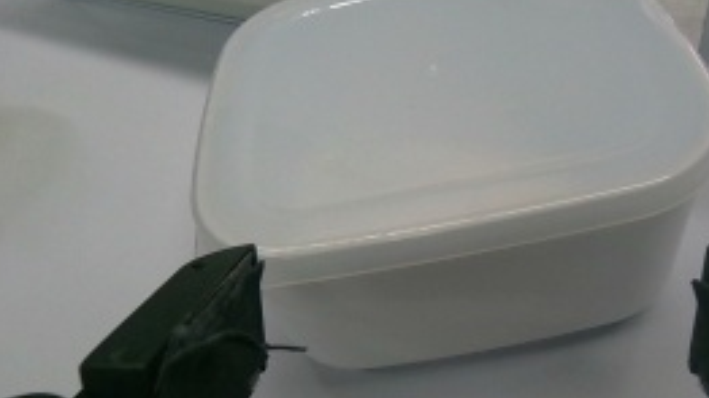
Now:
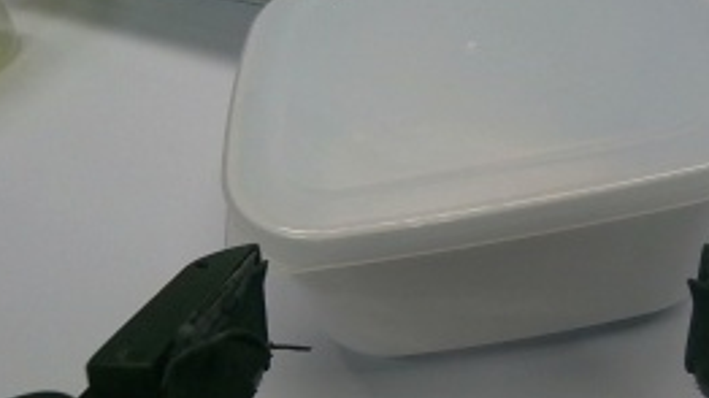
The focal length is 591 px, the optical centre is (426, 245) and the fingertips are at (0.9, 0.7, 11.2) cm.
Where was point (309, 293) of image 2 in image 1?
[285, 308]
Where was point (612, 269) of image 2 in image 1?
[579, 279]
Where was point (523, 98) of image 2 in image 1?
[487, 117]
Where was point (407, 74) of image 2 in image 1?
[373, 95]
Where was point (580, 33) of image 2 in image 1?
[538, 55]
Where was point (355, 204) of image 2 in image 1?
[325, 222]
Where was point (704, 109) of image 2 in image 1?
[652, 128]
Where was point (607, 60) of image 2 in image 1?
[564, 81]
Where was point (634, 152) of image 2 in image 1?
[590, 168]
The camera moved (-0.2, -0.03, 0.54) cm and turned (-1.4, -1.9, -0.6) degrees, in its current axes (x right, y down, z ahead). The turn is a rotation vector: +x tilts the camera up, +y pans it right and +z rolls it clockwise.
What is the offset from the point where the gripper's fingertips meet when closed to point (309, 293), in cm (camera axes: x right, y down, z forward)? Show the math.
In image 1: (285, 308)
Lens distortion: small
With the camera's turn undone = (285, 308) rotated by (1.4, 1.9, 0.6) degrees = (305, 292)
Disparity in x = 305 - 309 = -4 px, too small to triangulate
Depth ≈ 13.9 cm
Right of the camera = (x - centre x) × depth / focal length = (309 - 426) × 13.9 / 591 = -2.8 cm
Down from the camera = (y - centre y) × depth / focal length = (293 - 245) × 13.9 / 591 = 1.1 cm
Offset = (right, down, depth) - fingertips = (-2.8, 1.1, 13.9) - (0.9, 0.7, 11.2) = (-3.7, 0.4, 2.7) cm
Between the fingers? no
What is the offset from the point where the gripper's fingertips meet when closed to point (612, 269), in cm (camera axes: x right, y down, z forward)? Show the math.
In image 1: (579, 279)
Lens distortion: small, but the shift is too small to rely on once the turn is undone
Depth ≈ 13.9 cm
Right of the camera = (x - centre x) × depth / focal length = (612 - 426) × 13.9 / 591 = 4.4 cm
Down from the camera = (y - centre y) × depth / focal length = (269 - 245) × 13.9 / 591 = 0.6 cm
Offset = (right, down, depth) - fingertips = (4.4, 0.6, 13.9) - (0.9, 0.7, 11.2) = (3.5, -0.1, 2.7) cm
Between the fingers? no
